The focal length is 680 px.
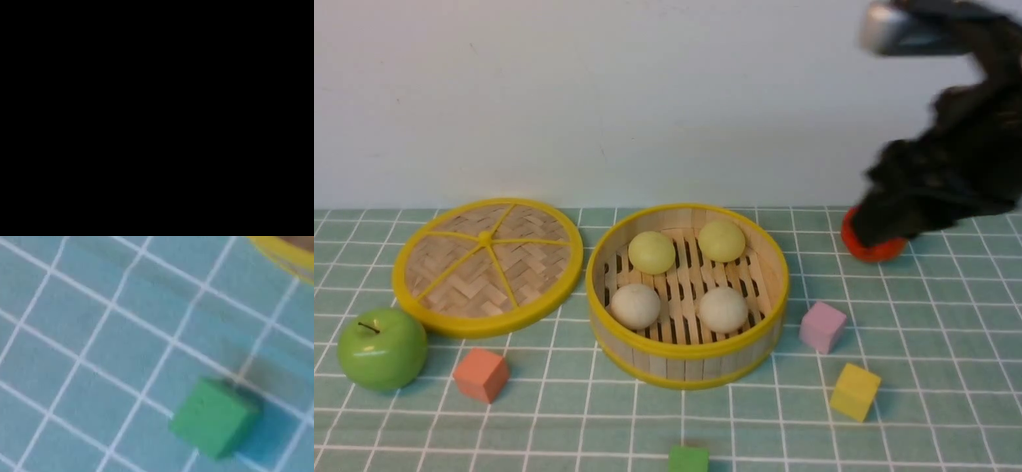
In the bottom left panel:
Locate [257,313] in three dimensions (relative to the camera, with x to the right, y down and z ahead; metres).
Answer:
(0.060, -0.025, 0.408)

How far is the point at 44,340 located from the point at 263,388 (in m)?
0.154

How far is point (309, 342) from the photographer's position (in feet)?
1.288

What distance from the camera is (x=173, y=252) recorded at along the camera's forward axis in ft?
1.428

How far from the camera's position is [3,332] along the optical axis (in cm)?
48.5

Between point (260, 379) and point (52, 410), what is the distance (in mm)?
143

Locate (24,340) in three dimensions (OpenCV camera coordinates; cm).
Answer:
(-8.6, -0.9, 47.7)

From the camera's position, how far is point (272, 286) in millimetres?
405

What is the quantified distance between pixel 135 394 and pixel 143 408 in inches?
0.41

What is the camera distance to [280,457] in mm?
397

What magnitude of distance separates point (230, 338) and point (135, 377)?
0.222 feet

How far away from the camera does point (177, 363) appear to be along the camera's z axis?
0.429 m

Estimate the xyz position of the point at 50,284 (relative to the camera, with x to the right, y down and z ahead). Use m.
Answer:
(-0.069, -0.046, 0.473)

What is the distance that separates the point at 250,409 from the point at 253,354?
0.144ft

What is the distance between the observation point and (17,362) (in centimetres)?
47.8

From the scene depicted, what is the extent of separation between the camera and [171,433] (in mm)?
427

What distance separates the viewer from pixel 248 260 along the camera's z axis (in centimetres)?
41.3
